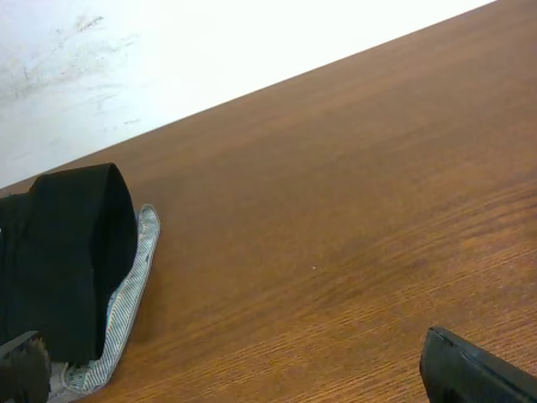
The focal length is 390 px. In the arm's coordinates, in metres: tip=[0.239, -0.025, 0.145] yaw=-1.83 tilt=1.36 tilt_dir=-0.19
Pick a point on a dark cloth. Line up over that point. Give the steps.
Dark cloth: at (14, 273)
Spot straight below the gripper: below the picture
Error right in the picture ≈ -0.190 m
Error up in the picture ≈ 0.137 m
Picture right, in the arm's axes = (cos(yaw), sin(yaw)) = (cos(-1.83), sin(-1.83)) = (-0.256, -0.967)
Picture up, in the arm's axes = (-sin(yaw), cos(yaw)) = (0.967, -0.256)
Move = error right * picture right + error up * picture up = -0.190 * (-0.256, -0.967) + 0.137 * (0.967, -0.256) = (0.181, 0.149) m
New position = tip + move = (0.239, -0.025) + (0.181, 0.149) = (0.420, 0.124) m
Length of the move = sqrt(0.181^2 + 0.149^2) = 0.234 m
Already lined up (within 0.02 m)? 0.234 >= 0.02, so no
